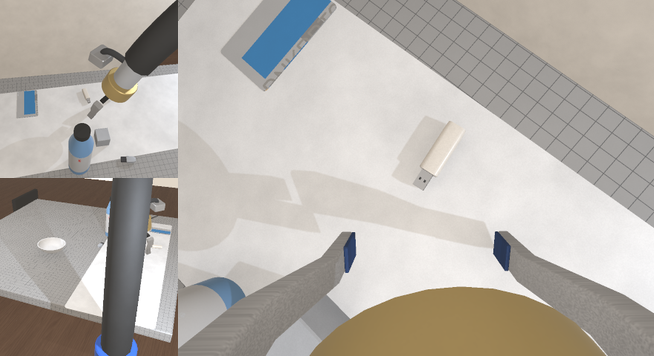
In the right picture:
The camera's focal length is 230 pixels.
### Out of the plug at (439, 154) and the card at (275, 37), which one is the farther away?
card

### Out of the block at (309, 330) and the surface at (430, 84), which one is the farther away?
surface at (430, 84)

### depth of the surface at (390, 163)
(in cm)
15.8

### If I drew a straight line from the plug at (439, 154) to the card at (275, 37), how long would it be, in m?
0.158

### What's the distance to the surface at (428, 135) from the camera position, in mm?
156

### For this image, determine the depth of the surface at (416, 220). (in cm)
15.2

